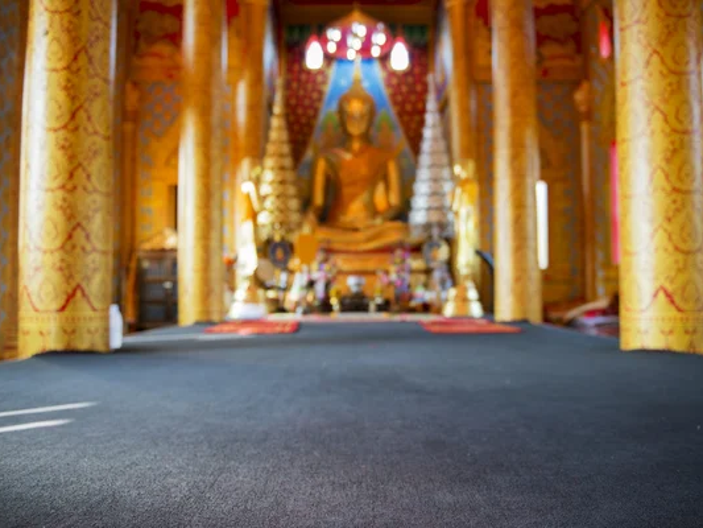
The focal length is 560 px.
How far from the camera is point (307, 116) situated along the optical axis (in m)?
16.8

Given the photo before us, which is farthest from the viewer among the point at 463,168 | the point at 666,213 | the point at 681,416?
the point at 463,168

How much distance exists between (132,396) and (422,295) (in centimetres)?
983

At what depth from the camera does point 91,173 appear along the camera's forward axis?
4.38m

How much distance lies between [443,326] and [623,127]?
11.2 feet

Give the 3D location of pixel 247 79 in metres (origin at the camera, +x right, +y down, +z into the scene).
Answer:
(-2.44, -4.31, 13.15)

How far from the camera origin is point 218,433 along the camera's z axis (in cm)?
199

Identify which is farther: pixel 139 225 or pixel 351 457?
pixel 139 225

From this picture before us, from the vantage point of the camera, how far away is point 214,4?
30.0 ft

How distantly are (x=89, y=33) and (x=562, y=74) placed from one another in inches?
446

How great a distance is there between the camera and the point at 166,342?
18.0ft

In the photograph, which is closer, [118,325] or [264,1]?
[118,325]

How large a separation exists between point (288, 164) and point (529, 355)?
1002cm

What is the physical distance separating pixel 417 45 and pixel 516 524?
1740 cm

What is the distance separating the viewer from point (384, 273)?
12.5 metres

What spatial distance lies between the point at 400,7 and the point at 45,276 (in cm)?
1518

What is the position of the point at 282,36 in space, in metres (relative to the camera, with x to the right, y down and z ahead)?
(-2.05, -6.81, 16.79)

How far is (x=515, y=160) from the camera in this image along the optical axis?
27.6 ft

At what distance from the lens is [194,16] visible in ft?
29.3

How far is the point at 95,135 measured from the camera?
4.42m

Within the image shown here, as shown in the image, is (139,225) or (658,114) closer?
(658,114)

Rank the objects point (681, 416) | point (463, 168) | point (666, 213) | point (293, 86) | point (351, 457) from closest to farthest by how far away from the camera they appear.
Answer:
point (351, 457), point (681, 416), point (666, 213), point (463, 168), point (293, 86)

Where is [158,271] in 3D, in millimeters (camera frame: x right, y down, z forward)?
(-4152, 157, 12131)
